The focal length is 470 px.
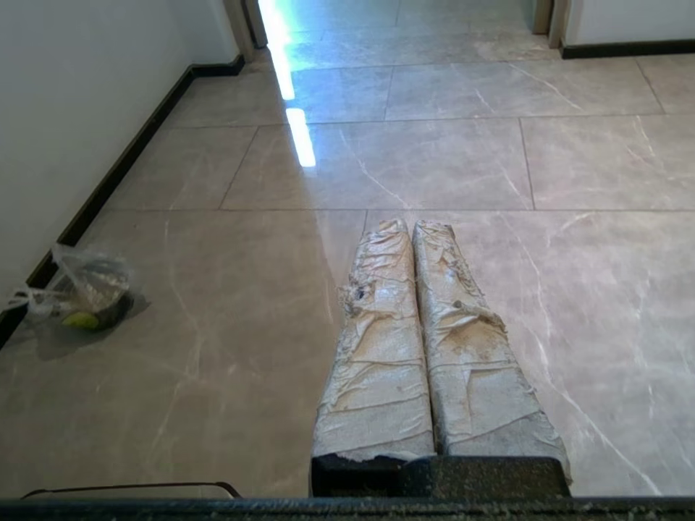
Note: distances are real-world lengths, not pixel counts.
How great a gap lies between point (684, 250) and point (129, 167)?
1513 mm

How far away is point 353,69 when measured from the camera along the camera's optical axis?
1712mm

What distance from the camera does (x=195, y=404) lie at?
0.891 metres

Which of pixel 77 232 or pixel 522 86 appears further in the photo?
pixel 522 86

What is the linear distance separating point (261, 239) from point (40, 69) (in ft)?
2.197

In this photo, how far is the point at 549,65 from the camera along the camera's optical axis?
154.9 centimetres

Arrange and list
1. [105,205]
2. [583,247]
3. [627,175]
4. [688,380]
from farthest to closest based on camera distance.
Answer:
[105,205] → [627,175] → [583,247] → [688,380]

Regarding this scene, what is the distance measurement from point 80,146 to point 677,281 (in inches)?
58.36

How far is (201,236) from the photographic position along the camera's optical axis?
3.952 feet

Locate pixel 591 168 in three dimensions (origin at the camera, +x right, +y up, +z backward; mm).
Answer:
(631, 239, -1175)

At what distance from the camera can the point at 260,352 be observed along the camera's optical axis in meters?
0.944

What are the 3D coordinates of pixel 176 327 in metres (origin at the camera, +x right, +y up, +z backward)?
(-0.368, -0.144, -1.019)

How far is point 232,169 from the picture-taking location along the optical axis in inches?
54.52

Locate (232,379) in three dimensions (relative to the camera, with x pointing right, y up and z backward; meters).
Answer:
(-0.222, -0.230, -0.912)

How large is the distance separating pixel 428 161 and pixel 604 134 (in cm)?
50.1

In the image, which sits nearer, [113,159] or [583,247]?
[583,247]

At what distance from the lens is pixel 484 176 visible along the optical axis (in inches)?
47.57

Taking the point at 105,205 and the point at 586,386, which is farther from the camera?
the point at 105,205

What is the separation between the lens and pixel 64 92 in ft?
4.028

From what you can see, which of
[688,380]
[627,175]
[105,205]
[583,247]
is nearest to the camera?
[688,380]

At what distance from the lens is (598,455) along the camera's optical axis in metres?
0.722

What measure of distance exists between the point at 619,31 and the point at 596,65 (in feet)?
0.408

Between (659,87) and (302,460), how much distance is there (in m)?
1.476
